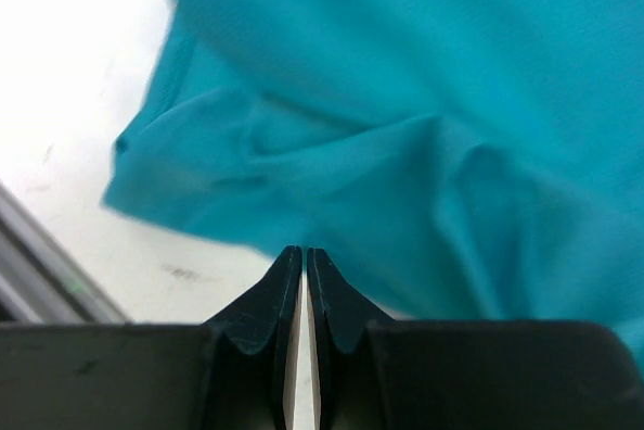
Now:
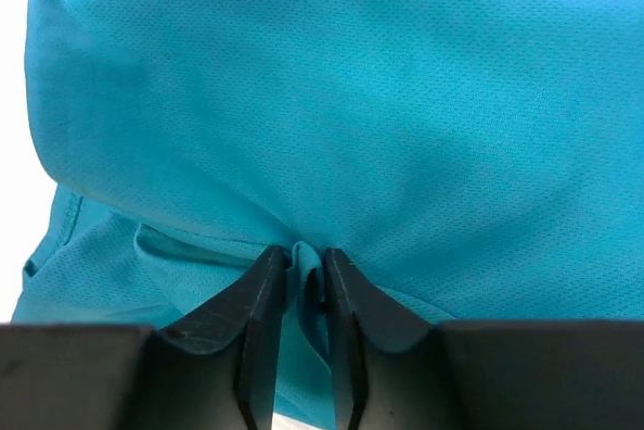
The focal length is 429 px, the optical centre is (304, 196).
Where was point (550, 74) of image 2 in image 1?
out of view
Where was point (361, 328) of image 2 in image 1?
on the gripper
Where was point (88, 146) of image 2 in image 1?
out of view
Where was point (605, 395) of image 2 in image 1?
on the gripper
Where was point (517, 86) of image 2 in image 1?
out of view
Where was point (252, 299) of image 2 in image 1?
on the gripper
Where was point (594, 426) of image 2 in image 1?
on the gripper
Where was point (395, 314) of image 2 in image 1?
on the gripper
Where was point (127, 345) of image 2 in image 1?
on the gripper
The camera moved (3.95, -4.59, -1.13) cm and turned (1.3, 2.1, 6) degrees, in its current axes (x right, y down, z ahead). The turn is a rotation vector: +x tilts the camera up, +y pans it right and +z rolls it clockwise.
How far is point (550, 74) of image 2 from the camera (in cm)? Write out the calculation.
Same point in image 1: out of view, so can't triangulate
Depth ≈ 12.5 cm
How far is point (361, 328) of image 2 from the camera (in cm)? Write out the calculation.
Same point in image 1: it moves with the camera, so can't triangulate
Depth ≈ 7.6 cm
